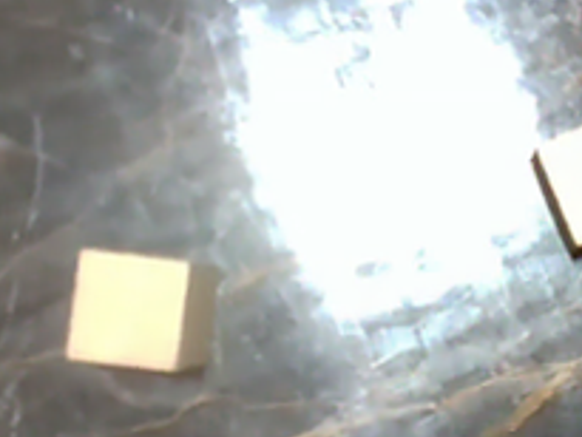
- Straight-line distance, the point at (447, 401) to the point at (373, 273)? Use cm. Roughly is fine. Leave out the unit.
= 3
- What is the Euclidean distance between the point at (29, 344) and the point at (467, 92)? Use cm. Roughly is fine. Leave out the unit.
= 10
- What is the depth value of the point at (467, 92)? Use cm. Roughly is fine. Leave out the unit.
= 25
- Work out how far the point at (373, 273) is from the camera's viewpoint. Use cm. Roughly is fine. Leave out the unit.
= 25
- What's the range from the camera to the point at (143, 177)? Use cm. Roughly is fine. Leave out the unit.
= 25
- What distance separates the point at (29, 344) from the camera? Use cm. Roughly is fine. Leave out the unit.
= 25
